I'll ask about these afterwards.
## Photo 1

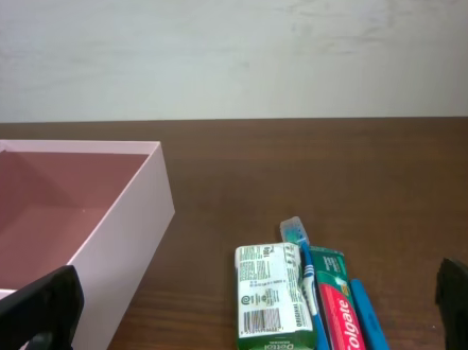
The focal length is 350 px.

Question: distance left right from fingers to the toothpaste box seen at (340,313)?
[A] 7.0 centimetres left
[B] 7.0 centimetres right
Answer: [B]

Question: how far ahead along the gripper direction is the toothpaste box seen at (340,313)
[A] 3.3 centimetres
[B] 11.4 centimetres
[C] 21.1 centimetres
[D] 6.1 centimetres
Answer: [B]

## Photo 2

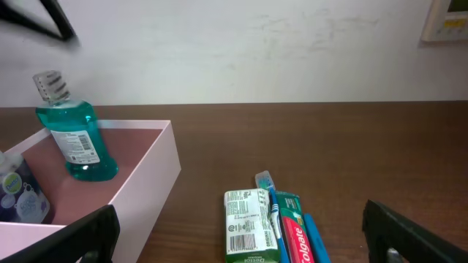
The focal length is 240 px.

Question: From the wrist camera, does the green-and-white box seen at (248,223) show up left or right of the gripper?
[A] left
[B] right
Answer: [B]

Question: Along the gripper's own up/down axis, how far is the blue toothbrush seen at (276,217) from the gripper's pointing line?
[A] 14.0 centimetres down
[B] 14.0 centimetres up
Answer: [A]

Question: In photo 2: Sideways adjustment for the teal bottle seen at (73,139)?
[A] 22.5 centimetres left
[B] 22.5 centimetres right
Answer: [A]

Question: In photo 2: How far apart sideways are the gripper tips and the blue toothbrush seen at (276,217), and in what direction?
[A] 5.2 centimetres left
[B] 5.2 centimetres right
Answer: [B]

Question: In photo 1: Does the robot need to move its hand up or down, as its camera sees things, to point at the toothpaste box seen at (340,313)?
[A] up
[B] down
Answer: [B]

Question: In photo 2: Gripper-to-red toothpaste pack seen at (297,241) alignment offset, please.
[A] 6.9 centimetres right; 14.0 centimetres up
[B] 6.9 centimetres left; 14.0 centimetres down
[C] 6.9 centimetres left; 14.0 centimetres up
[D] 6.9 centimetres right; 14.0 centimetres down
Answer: [D]

